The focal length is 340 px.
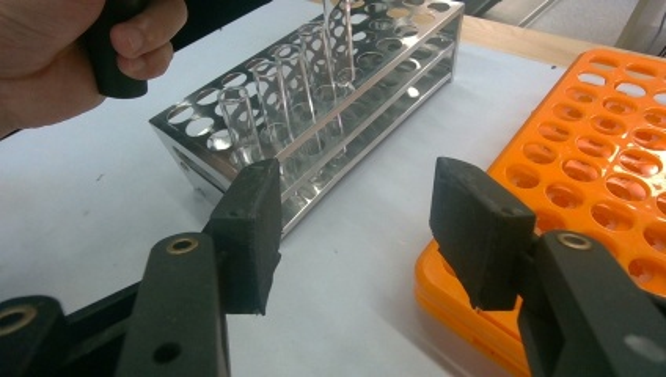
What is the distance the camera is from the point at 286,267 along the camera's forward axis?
22.8cm

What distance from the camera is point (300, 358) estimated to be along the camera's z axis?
0.191 metres

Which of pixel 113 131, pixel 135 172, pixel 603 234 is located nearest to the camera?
pixel 603 234

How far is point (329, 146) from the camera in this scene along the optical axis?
0.234 m

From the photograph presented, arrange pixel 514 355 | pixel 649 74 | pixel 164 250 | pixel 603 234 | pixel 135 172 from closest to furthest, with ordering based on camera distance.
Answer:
pixel 164 250 < pixel 514 355 < pixel 603 234 < pixel 649 74 < pixel 135 172

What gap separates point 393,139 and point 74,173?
0.296 metres

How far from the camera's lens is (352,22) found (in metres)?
0.283

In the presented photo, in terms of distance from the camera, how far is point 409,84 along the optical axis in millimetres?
274

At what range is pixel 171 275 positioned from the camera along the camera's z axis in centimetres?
6.3

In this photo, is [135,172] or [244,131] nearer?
[244,131]

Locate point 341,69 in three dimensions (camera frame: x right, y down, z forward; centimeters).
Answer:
(0.7, -8.4, 23.9)

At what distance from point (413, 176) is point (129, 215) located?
0.754 feet

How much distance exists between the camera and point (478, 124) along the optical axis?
291mm

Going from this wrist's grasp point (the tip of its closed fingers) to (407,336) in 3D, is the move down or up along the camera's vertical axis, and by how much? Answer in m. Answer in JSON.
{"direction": "down", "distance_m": 0.075}

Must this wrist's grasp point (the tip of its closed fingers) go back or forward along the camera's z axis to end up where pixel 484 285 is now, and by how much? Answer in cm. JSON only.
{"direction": "back", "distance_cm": 3.2}

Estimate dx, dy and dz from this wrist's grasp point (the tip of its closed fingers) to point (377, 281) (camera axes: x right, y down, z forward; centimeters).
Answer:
(2.0, 5.0, 10.1)

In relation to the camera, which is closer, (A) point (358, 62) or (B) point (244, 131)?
(B) point (244, 131)

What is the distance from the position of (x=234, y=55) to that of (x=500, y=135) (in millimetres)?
324

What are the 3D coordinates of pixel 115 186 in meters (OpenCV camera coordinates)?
(-0.191, -0.003, 0.299)

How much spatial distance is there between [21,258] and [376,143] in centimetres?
29.0

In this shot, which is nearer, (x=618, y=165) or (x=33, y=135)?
(x=618, y=165)

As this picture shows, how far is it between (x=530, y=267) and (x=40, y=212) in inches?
14.29

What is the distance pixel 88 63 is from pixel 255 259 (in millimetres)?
158

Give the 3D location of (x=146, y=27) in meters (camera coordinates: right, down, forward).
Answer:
(-0.086, -0.075, 0.157)

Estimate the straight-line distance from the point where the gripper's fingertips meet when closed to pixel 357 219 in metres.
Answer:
0.134

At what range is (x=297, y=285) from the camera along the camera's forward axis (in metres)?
0.219

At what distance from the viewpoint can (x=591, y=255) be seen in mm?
66
